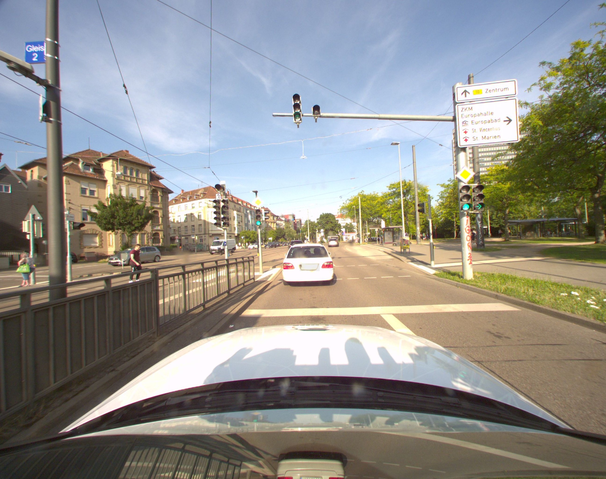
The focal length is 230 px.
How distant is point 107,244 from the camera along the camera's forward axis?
35767 mm

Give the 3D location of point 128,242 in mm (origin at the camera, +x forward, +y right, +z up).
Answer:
(30526, -24002, -525)

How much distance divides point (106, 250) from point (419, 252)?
44244 mm

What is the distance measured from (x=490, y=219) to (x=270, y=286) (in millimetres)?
69305

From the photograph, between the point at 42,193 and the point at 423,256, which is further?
the point at 42,193

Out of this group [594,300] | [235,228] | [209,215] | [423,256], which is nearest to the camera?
[594,300]

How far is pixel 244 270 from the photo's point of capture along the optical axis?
7.57 meters

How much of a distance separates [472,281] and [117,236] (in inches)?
1773

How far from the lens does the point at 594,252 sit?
1237 cm

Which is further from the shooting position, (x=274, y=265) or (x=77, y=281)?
(x=274, y=265)

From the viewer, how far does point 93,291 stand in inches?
89.5

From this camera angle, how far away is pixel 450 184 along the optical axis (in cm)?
3677

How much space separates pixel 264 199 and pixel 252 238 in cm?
5976

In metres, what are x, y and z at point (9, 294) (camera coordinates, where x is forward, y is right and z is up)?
(1.63, -2.15, -0.40)

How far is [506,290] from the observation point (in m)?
5.55

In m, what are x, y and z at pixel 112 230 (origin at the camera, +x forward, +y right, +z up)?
(30.06, -25.82, 1.07)

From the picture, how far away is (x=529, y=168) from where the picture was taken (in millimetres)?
12048

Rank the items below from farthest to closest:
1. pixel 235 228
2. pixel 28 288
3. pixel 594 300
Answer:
1. pixel 235 228
2. pixel 594 300
3. pixel 28 288

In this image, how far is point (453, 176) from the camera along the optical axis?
7336mm

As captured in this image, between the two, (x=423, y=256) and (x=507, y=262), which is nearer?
(x=507, y=262)

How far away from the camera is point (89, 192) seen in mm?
34312

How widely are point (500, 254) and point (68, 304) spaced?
18253mm

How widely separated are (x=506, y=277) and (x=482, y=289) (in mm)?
1684
